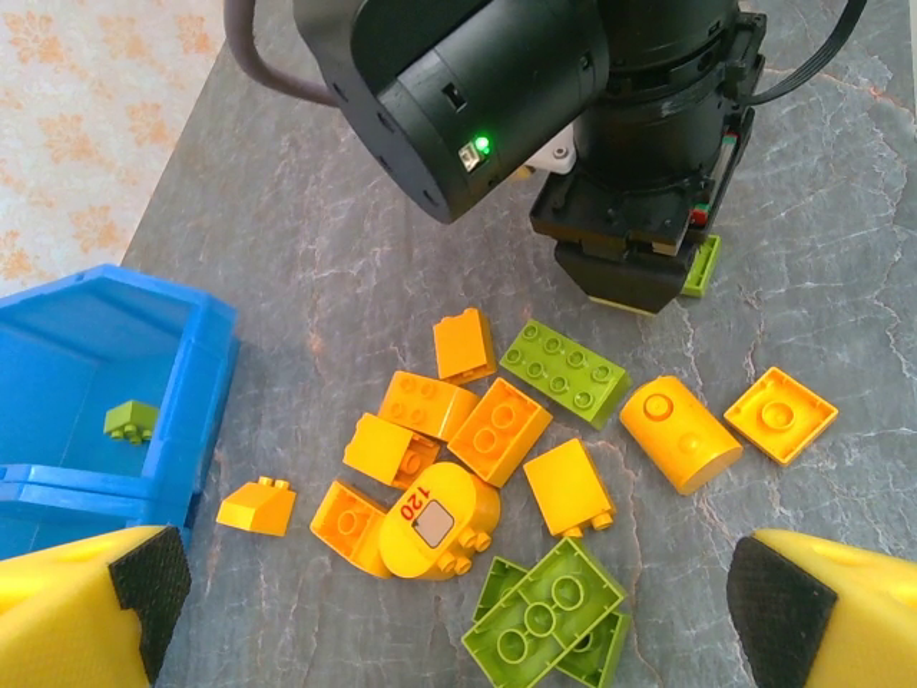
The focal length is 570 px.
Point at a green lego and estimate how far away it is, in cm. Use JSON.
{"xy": [562, 369], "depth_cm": 29.5}
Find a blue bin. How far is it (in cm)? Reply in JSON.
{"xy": [103, 337], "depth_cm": 49.8}
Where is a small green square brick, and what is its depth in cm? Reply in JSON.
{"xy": [591, 662], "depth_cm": 23.7}
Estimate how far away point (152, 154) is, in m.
0.669
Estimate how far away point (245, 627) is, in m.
0.351
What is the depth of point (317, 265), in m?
0.459
